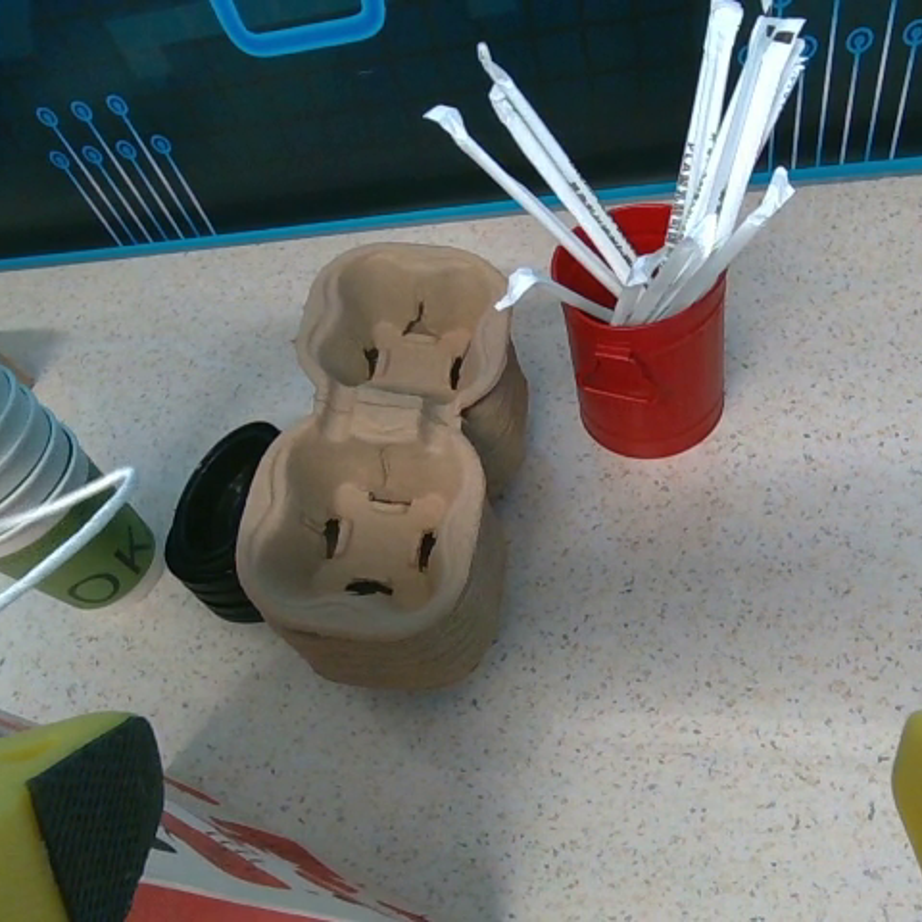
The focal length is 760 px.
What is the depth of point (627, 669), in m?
0.388
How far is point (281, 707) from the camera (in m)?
0.417
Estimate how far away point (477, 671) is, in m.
0.405
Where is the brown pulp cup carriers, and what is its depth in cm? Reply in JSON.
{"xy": [373, 519], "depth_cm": 37.5}
